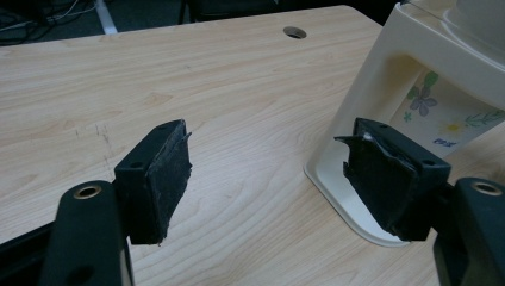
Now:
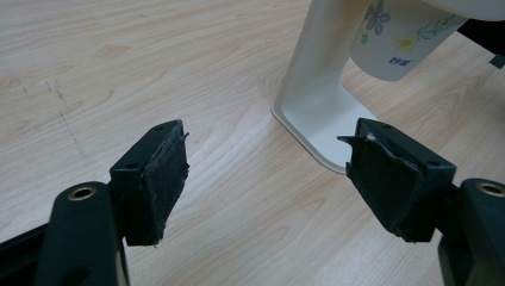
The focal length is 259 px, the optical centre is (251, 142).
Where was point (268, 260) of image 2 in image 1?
out of view
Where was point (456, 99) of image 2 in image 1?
[497, 169]
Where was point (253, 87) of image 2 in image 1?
[286, 143]
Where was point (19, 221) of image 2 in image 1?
hidden
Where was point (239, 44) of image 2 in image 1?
[275, 99]
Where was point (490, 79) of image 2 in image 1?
out of view
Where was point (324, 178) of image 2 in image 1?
[356, 246]
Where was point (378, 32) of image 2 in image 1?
[422, 114]
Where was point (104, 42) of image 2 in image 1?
[150, 90]
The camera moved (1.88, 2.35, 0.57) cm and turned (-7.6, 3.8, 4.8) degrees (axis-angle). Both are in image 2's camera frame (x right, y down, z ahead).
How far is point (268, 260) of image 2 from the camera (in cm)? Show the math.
In image 1: out of view, so can't triangulate
Depth ~ 21.4 cm
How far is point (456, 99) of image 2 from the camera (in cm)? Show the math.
In image 1: (497, 169)
Lens distortion: small
With the camera's turn undone = (497, 169) rotated by (7.6, -3.8, -4.8) degrees = (466, 115)
Disparity in y = 115 - 99 = 16 px
Pixels from centre = 115 - 142 = -27 px
Depth = (focal length * move down - pixels from centre * move ahead) / disparity = (259 * 2.35 - (-27) * 0.57) / 16 = (608.65 - (-15.39)) / 16 = 624.04 / 16 = 39.0 cm
